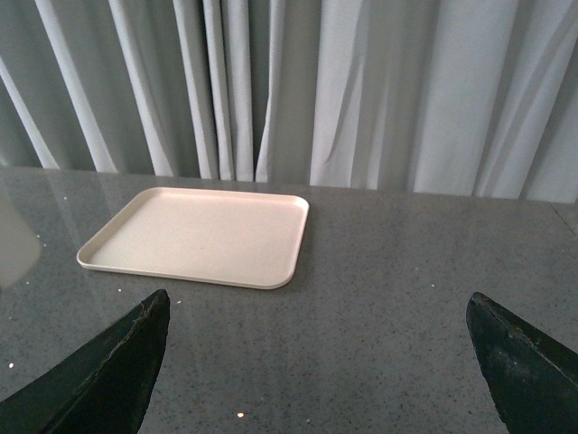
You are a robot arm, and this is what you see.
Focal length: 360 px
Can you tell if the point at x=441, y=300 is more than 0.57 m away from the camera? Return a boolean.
false
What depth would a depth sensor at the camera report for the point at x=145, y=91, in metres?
0.64 m
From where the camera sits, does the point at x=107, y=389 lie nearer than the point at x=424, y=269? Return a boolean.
true
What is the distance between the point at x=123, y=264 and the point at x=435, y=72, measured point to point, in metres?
0.53 m
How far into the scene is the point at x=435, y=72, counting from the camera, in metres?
0.54 m
